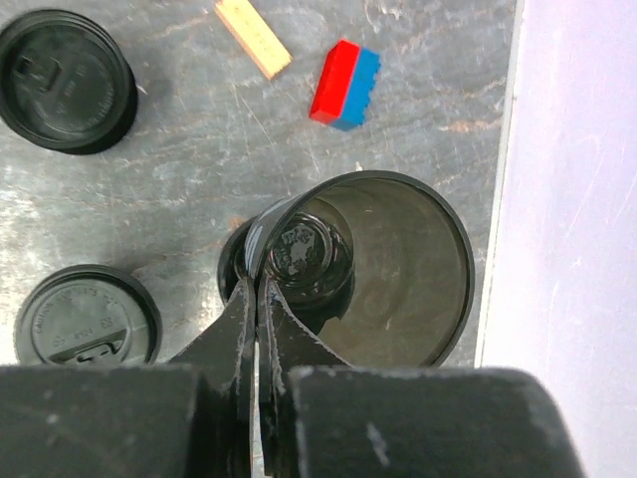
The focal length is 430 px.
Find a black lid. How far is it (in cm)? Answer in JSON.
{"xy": [87, 323], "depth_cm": 26.7}
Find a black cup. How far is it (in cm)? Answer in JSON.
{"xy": [359, 244], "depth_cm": 21.5}
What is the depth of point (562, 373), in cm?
38.8
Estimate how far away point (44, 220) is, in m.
0.353
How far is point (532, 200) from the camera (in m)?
0.425
